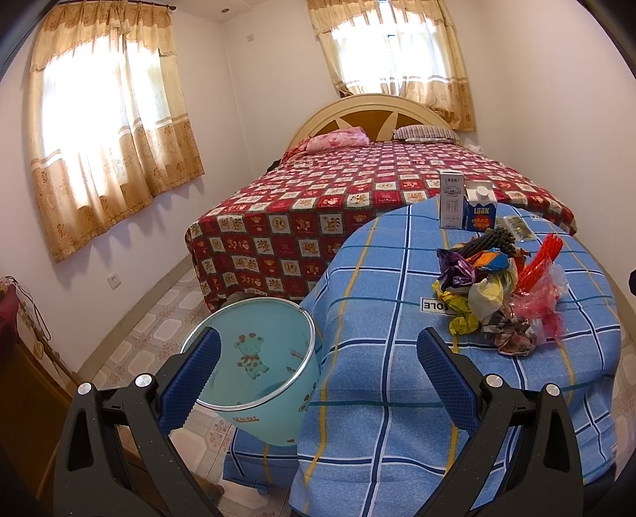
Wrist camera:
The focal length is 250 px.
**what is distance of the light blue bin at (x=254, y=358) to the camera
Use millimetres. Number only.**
466

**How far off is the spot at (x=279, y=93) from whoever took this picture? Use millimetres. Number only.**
2333

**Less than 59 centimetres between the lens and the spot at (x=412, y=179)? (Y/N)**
N

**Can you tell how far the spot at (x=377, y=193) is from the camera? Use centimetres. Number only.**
79

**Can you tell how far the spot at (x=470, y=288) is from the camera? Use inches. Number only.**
9

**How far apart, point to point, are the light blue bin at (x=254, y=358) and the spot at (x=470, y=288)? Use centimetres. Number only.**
42

